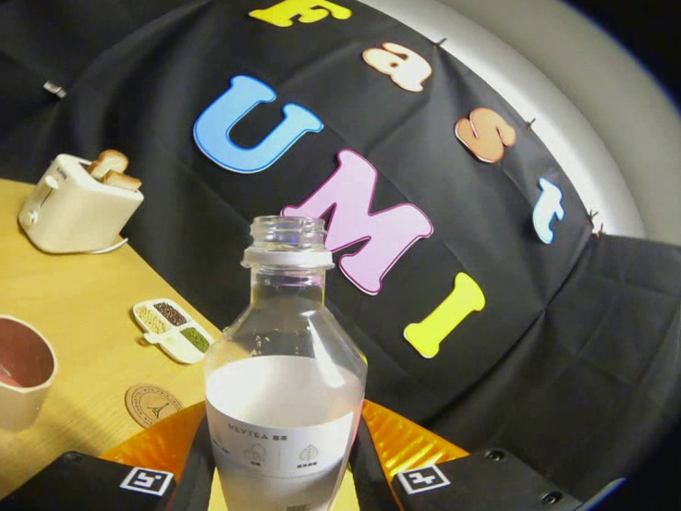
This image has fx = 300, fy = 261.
Q: Camera-wise, the round coaster near 154,407 or the cream toaster near 79,206, which is closer? Reply in plain English.
A: That would be the round coaster.
Q: how much further is the point at 502,411 than the bottle near 284,393 from the cam
Measure in cm. Reply in plain English.
A: 66.9 cm, approximately.
Q: please estimate depth for the point at 260,466
Measure in cm. Reply in plain English.
A: I'd estimate 8.1 cm.
Q: Need depth of the point at 145,463 from the camera. Measure in cm. Reply in plain English.
A: 6.1 cm or so.
Q: Tell me which of the point at 201,213 and the point at 509,371 is more distant from the lens. Reply in plain English.
A: Farther: the point at 509,371
Q: Work out how far the point at 170,158 is from the camera's viewpoint. Measure in cm. Reply in plain English.
A: I'd estimate 70.7 cm.
Q: Is distance camera to the point at 501,270 smaller than 140 cm? Reply YES or NO.
A: YES.
